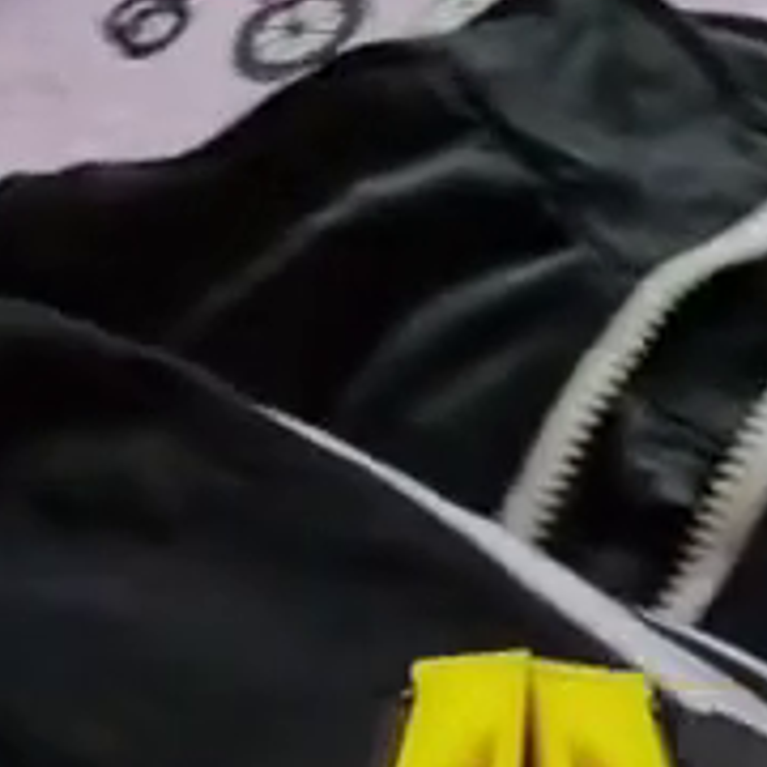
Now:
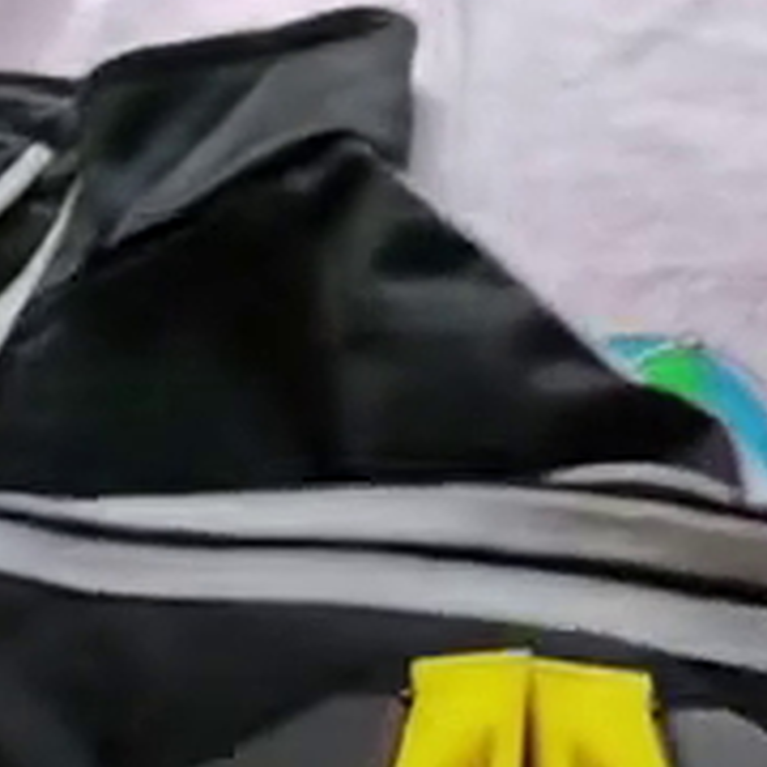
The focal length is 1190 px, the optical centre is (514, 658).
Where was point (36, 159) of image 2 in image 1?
out of view
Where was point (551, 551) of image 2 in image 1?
out of view
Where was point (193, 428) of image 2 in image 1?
out of view
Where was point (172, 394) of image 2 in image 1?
out of view
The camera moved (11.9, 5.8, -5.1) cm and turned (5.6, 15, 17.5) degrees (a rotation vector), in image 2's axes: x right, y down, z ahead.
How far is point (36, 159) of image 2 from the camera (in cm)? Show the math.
Match in image 1: out of view, so can't triangulate
Depth ≈ 33.0 cm
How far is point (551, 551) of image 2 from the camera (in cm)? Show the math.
Match in image 1: out of view, so can't triangulate
Depth ≈ 22.5 cm
